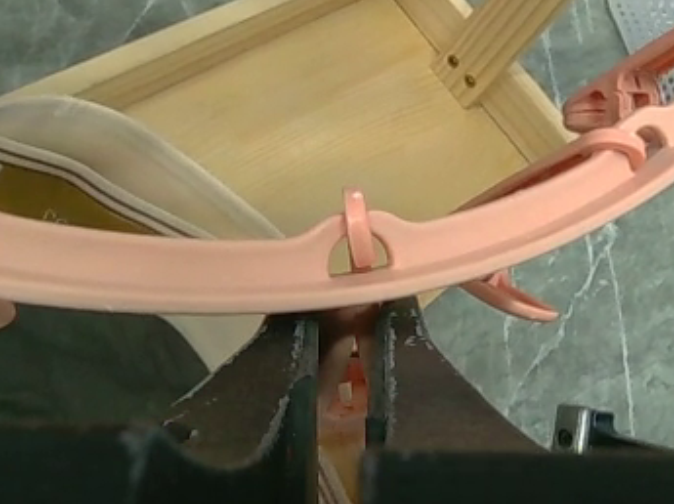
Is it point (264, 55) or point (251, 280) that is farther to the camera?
point (264, 55)

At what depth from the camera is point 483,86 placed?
58.1 centimetres

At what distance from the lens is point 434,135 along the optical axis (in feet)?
1.921

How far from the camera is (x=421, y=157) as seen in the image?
0.572 meters

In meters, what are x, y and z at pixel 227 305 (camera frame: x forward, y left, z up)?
(0.116, 0.016, -0.008)

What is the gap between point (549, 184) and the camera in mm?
133

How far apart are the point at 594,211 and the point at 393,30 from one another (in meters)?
0.509

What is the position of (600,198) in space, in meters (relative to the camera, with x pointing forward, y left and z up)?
(0.135, -0.048, 0.010)

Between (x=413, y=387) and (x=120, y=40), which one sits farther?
(x=120, y=40)

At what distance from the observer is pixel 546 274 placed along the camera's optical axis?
1.905ft

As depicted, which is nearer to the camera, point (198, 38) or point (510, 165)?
point (198, 38)

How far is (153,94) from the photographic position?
51.1 cm

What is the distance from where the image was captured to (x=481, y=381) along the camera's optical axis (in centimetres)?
52.5

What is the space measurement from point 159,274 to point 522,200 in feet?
0.202

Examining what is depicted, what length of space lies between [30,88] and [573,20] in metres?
0.503

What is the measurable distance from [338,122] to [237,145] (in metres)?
0.082

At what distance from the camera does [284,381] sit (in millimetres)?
93
